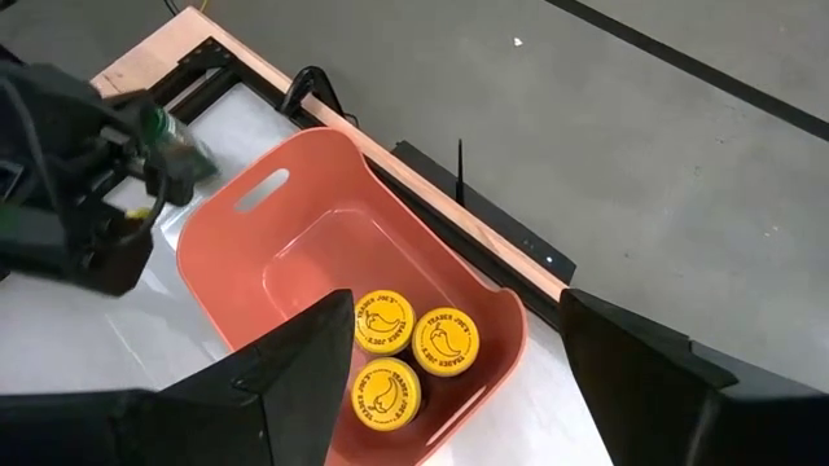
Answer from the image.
With the gripper opened to 3 centimeters, will the yellow-capped spice jar at (386,383) fit between the fingers? No
depth from camera for the yellow-capped spice jar at (386,383)
Report lengths in cm. 30.1 centimeters
Tell me the distance from the viewpoint to the orange bin. Report lengths in cm. 47.3 centimeters
